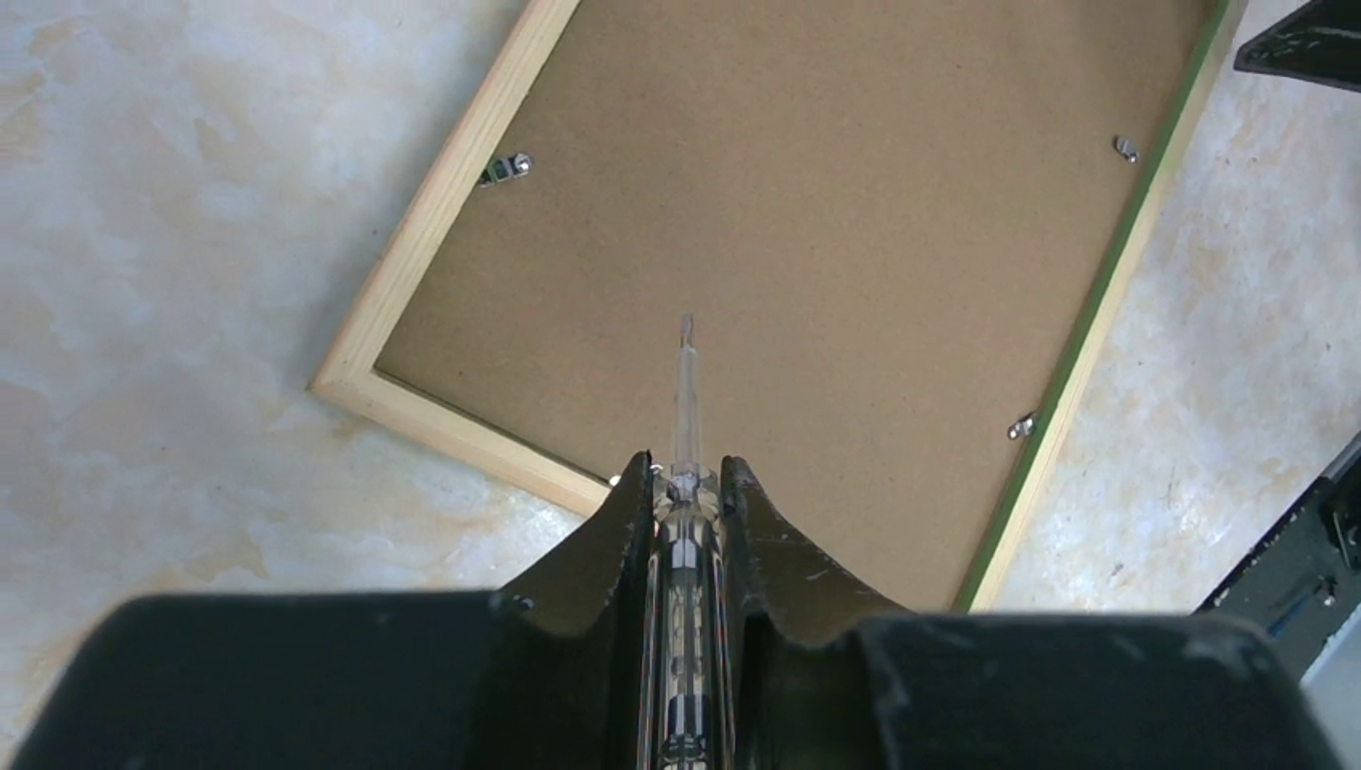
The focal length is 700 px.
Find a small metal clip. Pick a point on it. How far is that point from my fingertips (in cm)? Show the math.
Where the fingertips would meet: pixel (691, 475), depth ≈ 14.9 cm
Small metal clip: pixel (512, 167), depth ≈ 26.0 cm
Forward = object depth - fingertip depth = 26.0 - 14.9 = 11.1 cm
Right of the fingertips ≈ -6.7 cm
Down from the fingertips ≈ -10.1 cm
Total distance = √(forward² + right² + down²) = √(11.1² + (-6.7)² + (-10.1)²) = 16.4 cm
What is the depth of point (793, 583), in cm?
8.2
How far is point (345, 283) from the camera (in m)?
0.244
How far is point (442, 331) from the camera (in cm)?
25.6
